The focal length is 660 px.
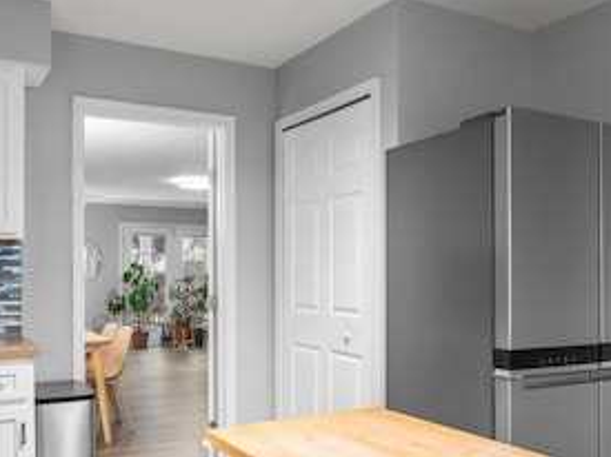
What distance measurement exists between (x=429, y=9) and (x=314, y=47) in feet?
2.60

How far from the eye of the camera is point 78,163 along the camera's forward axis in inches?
141

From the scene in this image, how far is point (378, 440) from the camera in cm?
158

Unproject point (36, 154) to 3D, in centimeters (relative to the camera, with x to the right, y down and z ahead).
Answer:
(-141, -39, 347)

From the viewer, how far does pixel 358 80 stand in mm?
3440

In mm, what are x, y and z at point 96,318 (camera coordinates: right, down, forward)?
(-3434, 1489, 10756)

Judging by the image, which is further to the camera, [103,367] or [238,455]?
[103,367]

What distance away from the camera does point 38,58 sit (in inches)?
125

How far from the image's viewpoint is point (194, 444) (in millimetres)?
4837

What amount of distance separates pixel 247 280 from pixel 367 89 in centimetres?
139

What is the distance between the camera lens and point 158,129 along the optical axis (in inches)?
234

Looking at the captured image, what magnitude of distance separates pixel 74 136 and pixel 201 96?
0.80m

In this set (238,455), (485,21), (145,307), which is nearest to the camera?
(238,455)

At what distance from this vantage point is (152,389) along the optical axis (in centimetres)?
715

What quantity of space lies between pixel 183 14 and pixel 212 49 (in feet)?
1.68

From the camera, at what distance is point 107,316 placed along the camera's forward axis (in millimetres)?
10814

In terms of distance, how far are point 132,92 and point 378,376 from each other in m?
2.09

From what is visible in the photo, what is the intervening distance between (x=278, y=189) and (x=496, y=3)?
5.25 ft

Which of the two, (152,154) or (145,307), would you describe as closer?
(152,154)

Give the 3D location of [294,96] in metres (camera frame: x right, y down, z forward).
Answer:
(-0.07, -0.79, 4.00)

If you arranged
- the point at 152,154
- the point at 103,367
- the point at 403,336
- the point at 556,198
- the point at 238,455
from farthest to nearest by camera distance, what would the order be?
the point at 152,154
the point at 103,367
the point at 403,336
the point at 556,198
the point at 238,455

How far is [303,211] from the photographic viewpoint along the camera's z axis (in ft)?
12.5
